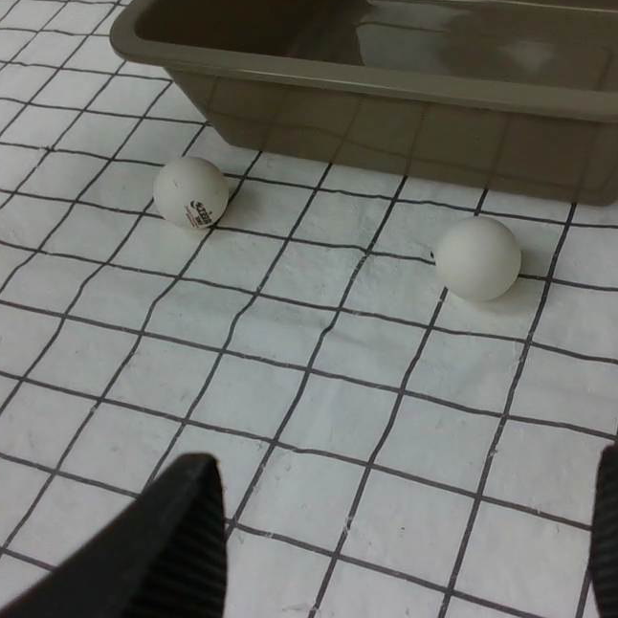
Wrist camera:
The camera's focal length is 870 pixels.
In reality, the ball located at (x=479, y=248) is 3.9 centimeters wide.
